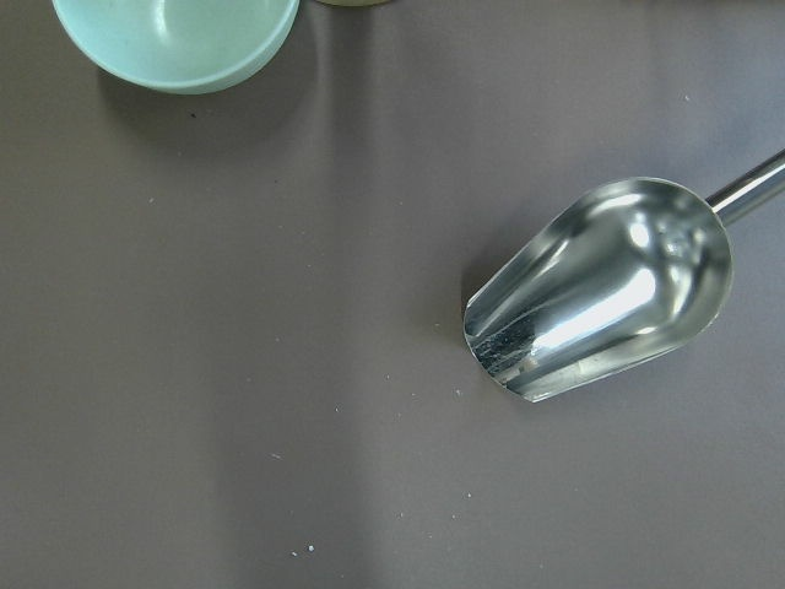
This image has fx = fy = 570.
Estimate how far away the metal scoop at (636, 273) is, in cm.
31.9
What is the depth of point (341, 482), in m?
0.348
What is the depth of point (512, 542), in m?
0.347
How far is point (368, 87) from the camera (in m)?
0.347
